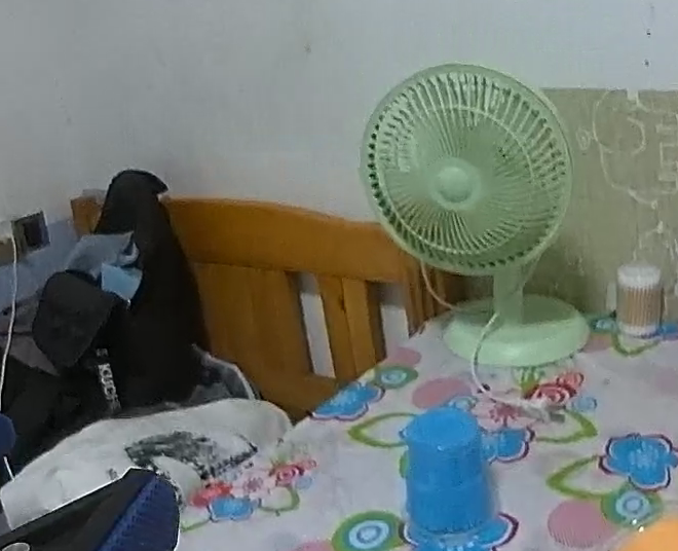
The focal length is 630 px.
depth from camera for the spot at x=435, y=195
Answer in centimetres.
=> 60.3 cm
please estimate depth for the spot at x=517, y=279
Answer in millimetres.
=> 706 mm
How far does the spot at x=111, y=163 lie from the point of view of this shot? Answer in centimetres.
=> 132.7 cm
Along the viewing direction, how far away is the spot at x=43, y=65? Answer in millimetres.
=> 1370 mm
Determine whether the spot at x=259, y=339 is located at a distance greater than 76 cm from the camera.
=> yes
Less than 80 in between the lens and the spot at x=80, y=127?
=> yes
